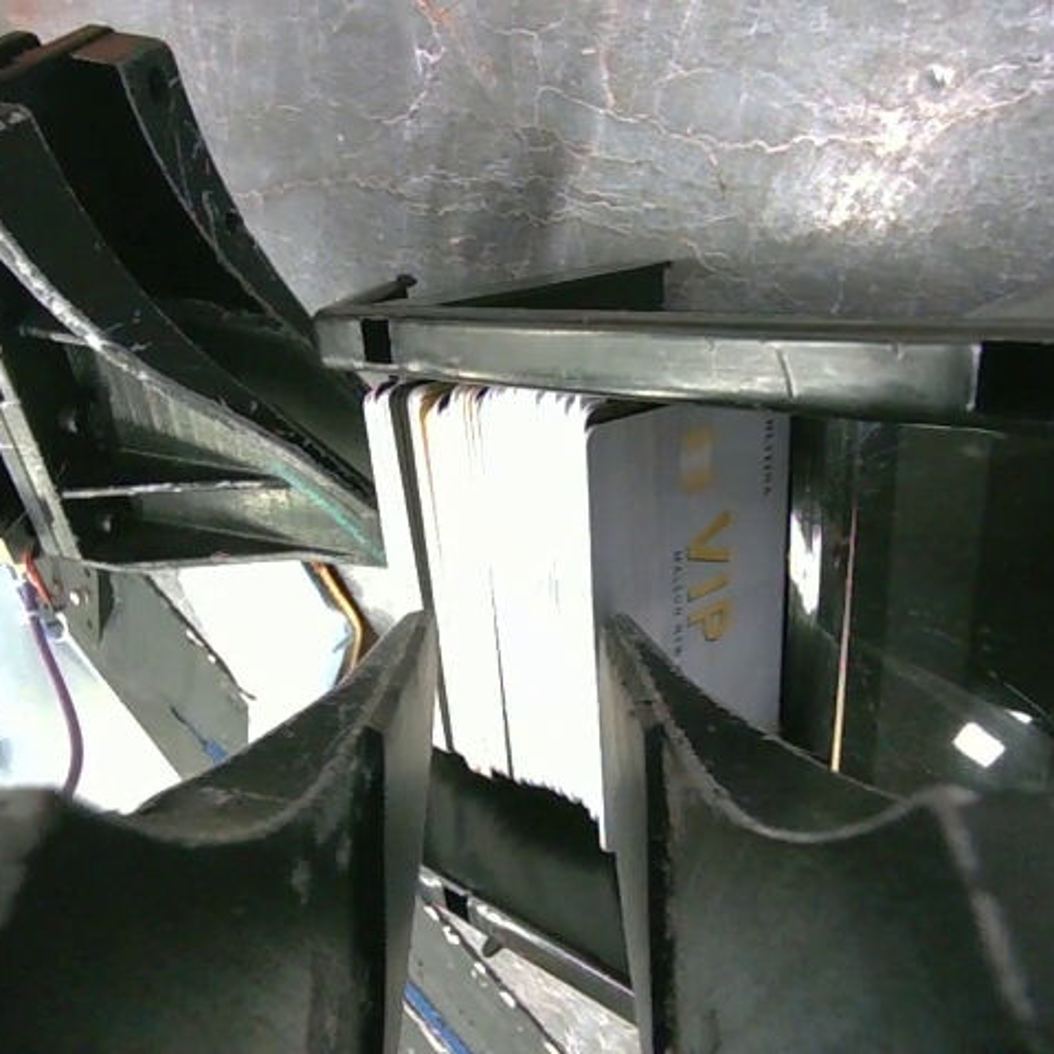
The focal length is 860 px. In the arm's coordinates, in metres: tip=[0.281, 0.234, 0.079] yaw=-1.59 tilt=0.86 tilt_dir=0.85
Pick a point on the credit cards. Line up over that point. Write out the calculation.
Credit cards: pixel (694, 550)
Spot straight below the gripper: (546, 613)
Error right in the picture ≈ 0.020 m
Error up in the picture ≈ 0.012 m
Picture right, in the arm's axes = (cos(yaw), sin(yaw)) = (cos(-1.59), sin(-1.59)) = (-0.019, -1.000)
Picture up, in the arm's axes = (-sin(yaw), cos(yaw)) = (1.000, -0.019)
Move = error right × picture right + error up × picture up = 0.020 × (-0.019, -1.000) + 0.012 × (1.000, -0.019) = (0.012, -0.020) m
New position = tip + move = (0.281, 0.234) + (0.012, -0.020) = (0.293, 0.214) m
Length of the move = √(0.012² + (-0.020)²) = 0.023 m
Lined up already (within 0.02 m)? 0.023 ≥ 0.02, so no
